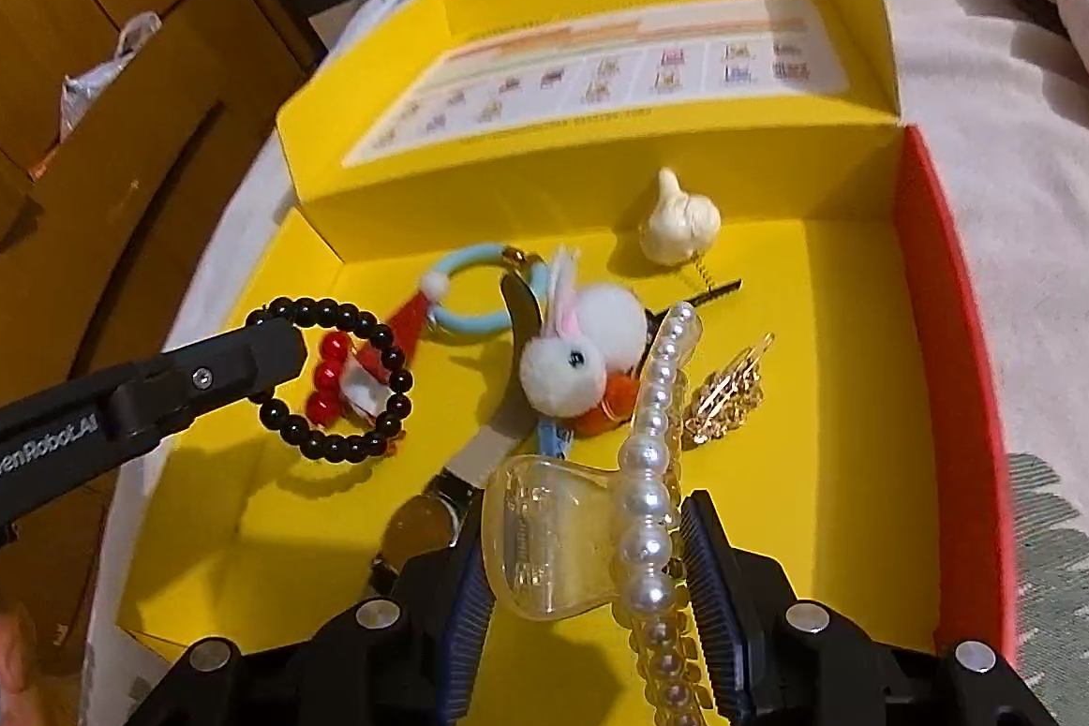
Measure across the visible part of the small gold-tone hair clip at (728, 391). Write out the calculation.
Real size ≈ 2.1 cm
Opposite edges: (714, 372), (747, 417)
Apparent size = √((747 - 714)² + (417 - 372)²) = 56 px
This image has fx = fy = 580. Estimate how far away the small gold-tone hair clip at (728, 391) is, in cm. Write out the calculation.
Depth = focal length · real size / apparent size = 580 · 2.1 / 56 = 21.8 cm
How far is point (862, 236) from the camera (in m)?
0.23
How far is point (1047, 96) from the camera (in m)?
0.24
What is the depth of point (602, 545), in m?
0.12
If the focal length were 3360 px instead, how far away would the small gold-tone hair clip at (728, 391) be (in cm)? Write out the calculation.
Depth = focal length · real size / apparent size = 3360 · 2.1 / 56 = 126.0 cm
